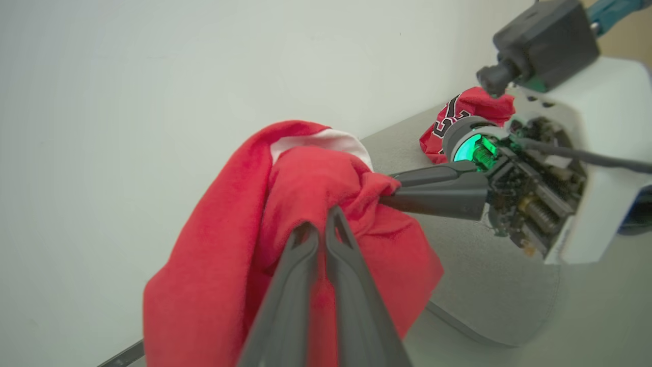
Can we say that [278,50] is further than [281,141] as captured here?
Yes

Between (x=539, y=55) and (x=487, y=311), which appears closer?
(x=539, y=55)

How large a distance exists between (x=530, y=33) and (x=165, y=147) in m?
0.497

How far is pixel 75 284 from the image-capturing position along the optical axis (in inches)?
16.17

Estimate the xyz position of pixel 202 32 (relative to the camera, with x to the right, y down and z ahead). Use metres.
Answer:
(-0.204, -0.237, 0.399)

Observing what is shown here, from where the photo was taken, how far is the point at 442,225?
0.432m

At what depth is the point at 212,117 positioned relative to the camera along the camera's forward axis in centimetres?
46.2

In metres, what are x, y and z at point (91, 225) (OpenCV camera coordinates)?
(-0.397, 0.084, 0.397)

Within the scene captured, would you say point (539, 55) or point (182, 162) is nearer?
point (539, 55)

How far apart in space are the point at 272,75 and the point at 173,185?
290mm

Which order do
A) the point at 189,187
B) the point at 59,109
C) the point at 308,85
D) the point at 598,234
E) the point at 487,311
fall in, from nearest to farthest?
the point at 598,234
the point at 59,109
the point at 487,311
the point at 189,187
the point at 308,85

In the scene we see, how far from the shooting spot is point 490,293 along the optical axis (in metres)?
0.390

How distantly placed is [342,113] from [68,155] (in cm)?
55.3

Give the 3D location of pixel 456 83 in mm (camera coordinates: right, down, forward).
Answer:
(532, -379, 1003)

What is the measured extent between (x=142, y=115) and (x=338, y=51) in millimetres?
429

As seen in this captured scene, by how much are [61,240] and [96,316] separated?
0.618 feet

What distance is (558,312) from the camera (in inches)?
13.70

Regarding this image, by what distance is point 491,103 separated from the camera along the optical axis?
0.411 m

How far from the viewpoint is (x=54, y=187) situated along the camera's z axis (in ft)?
1.138

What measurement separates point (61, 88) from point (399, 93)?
2.541 ft

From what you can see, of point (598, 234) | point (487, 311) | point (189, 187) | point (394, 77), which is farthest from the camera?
point (394, 77)

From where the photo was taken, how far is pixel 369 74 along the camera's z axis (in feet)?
2.216

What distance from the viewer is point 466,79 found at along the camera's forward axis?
1.052 meters
